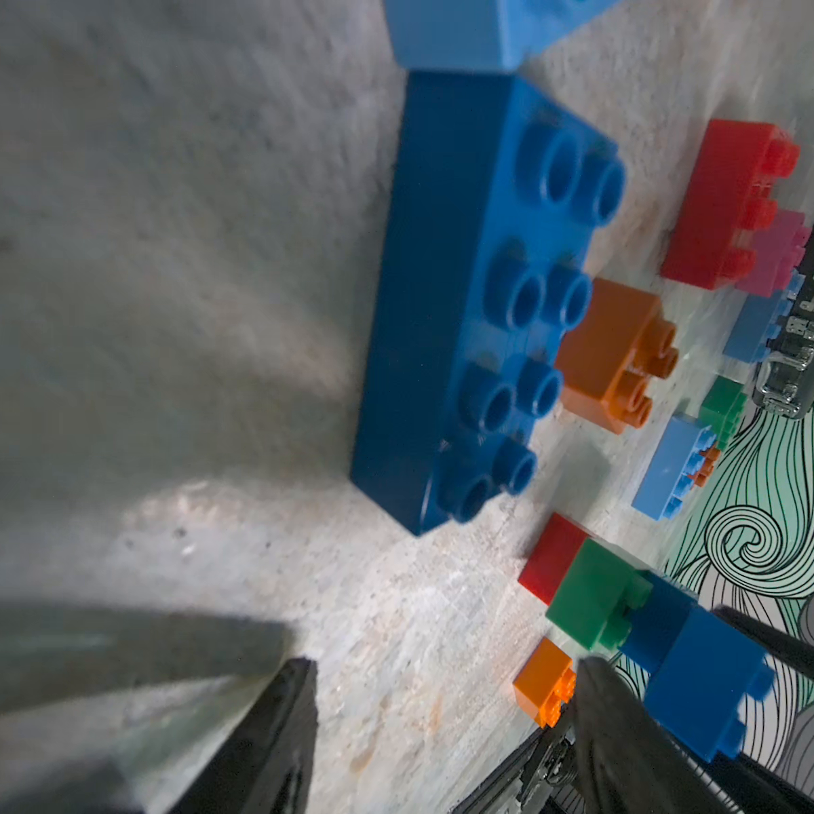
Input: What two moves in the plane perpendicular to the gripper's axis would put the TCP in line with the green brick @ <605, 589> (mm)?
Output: Shift 57 millimeters to the right and 37 millimeters down.
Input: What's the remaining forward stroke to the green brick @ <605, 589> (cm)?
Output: 6 centimeters more.
